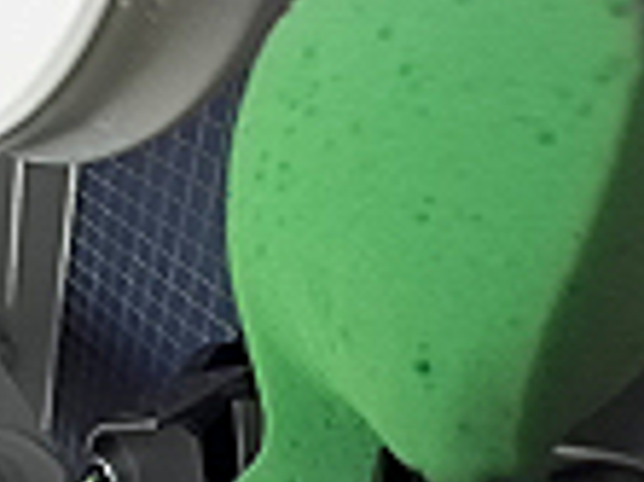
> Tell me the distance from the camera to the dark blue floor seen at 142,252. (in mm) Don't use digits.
nine hundred sixty-six millimetres
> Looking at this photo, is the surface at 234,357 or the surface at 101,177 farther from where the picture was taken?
the surface at 101,177
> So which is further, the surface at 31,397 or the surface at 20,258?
the surface at 31,397
